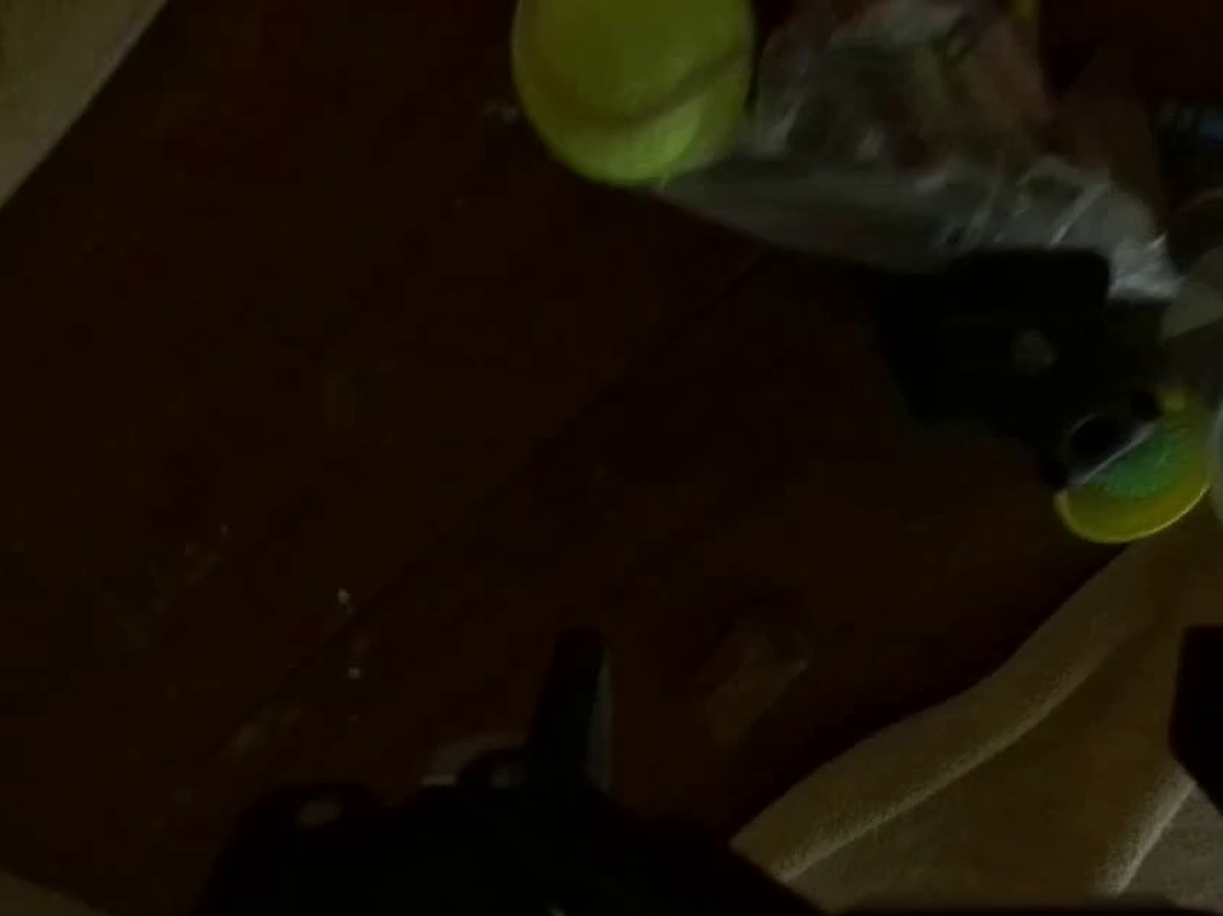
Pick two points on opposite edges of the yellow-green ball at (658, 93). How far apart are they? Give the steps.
Real size ≈ 6.0 cm
Edges: (514, 93), (748, 93)
Size in pixels = 748 - 514 = 234 px
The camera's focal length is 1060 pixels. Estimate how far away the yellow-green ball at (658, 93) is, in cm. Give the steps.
Distance from the camera = focal length * real size / size in pixels = 1060 * 6.0 / 234 = 27.2 cm
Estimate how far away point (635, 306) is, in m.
0.359
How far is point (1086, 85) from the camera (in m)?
0.328
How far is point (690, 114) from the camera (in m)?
0.267
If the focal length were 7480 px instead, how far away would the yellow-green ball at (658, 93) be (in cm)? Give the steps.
Distance from the camera = focal length * real size / size in pixels = 7480 * 6.0 / 234 = 191.8 cm
